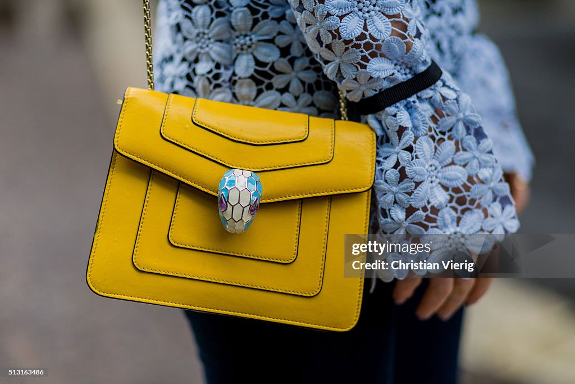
**Teleop here, how wide is the snake head clasp @ (238, 199) so I can set the jaws?**
Approx. 3.3 centimetres

**length the handbag flap @ (222, 152) please**
Approx. 20.8 centimetres

**How much length does the snake head clasp @ (238, 199) have?**
Approx. 4.9 centimetres

